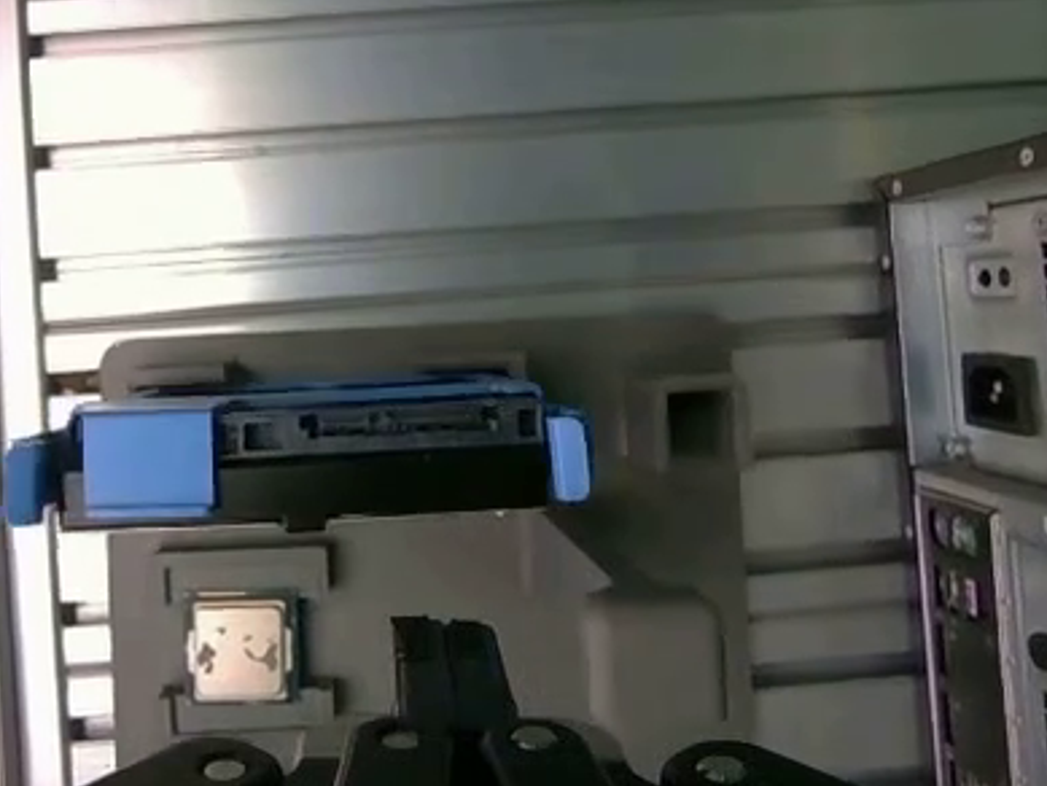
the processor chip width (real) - 3.4 cm
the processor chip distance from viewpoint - 34.9 cm
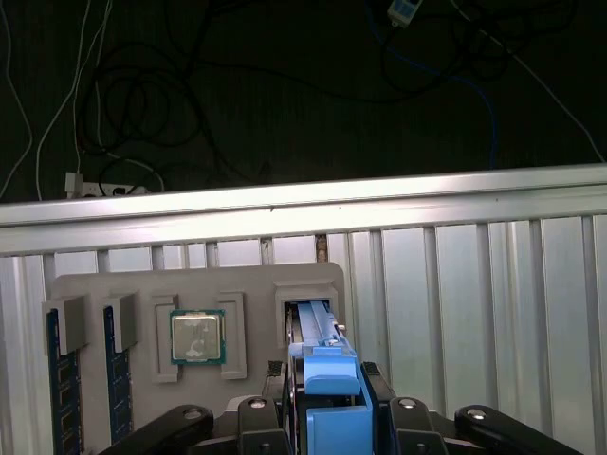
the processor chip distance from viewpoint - 25.4 cm
